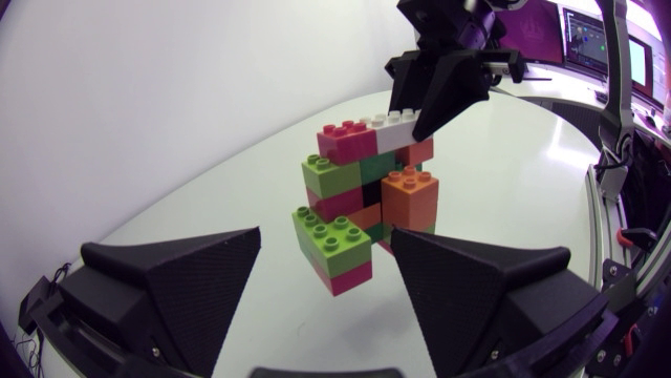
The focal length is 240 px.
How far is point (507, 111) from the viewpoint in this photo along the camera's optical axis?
59.7 cm

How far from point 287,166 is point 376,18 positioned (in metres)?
0.86

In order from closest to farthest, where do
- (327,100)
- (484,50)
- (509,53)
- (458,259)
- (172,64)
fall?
(458,259)
(509,53)
(484,50)
(172,64)
(327,100)

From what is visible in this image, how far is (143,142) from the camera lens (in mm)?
503

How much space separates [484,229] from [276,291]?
309 mm

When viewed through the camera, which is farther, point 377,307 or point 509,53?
point 377,307

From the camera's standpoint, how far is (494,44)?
0.20 metres

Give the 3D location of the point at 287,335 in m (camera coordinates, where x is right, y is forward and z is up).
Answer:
(-0.042, 0.226, -0.190)

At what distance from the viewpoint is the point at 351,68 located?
0.94 meters

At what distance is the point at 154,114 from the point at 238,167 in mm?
284

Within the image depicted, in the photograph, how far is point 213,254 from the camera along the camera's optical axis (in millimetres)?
71

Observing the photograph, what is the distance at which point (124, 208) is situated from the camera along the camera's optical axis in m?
0.50

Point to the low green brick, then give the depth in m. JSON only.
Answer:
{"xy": [339, 243], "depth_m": 0.141}

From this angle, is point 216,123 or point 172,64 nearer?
point 172,64

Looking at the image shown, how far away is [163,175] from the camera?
56.8 centimetres

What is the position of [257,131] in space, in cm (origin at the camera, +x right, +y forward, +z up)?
(-21.7, 74.3, 12.6)

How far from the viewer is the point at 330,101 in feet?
3.00

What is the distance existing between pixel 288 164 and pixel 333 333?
0.41 metres
